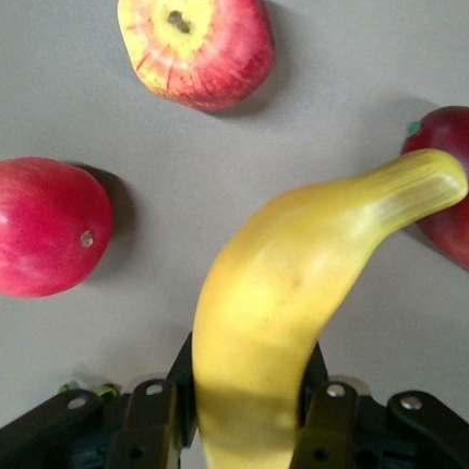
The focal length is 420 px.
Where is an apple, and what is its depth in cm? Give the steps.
Location: (194, 27)
Edges: (127, 50), (263, 5)
Apparent span = sqrt((263 - 127)**2 + (50 - 5)**2) = 143 px
Actual span ~ 6.0 cm
Distance from the camera = focal length * actual span / apparent span = 420 * 6.0 / 143 = 17.6 cm
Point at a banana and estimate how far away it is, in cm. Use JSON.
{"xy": [276, 307], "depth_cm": 12.6}
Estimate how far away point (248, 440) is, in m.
0.134
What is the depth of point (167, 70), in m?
0.178
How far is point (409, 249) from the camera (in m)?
0.241
